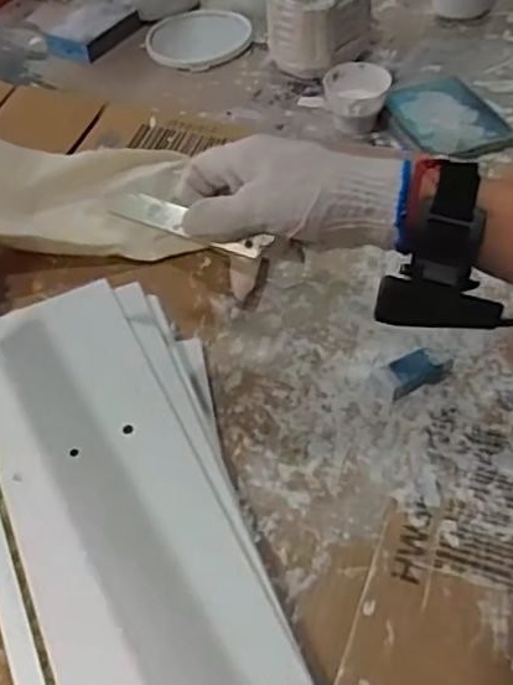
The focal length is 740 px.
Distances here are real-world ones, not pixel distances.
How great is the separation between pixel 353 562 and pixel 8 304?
0.34m

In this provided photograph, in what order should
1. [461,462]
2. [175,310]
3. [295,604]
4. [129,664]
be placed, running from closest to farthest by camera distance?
[129,664]
[295,604]
[461,462]
[175,310]

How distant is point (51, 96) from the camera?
784 mm

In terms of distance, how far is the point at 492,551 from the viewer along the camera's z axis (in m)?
0.45

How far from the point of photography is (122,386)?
17.55 inches

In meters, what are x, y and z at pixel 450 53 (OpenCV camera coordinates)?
(0.218, -0.324, 0.823)

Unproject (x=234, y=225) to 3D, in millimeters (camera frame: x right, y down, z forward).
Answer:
(-13, -68, 424)

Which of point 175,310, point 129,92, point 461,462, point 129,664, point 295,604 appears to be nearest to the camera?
point 129,664

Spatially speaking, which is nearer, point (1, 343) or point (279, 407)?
point (1, 343)

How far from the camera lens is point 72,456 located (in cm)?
41.4

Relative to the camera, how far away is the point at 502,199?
41.0cm

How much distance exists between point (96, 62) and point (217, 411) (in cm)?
50.8

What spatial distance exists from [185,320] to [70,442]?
17.6 centimetres

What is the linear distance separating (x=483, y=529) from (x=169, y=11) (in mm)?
745

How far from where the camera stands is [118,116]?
2.425 ft

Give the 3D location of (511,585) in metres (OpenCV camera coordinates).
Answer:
(0.143, 0.136, 0.433)

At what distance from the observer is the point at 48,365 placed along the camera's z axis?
0.46 meters

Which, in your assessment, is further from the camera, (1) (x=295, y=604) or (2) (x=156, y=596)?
(1) (x=295, y=604)

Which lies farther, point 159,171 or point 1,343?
point 159,171

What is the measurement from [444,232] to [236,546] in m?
0.20

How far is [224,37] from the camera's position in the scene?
2.904ft

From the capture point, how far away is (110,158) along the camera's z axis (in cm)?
64.0

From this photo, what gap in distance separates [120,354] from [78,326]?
3.7 centimetres
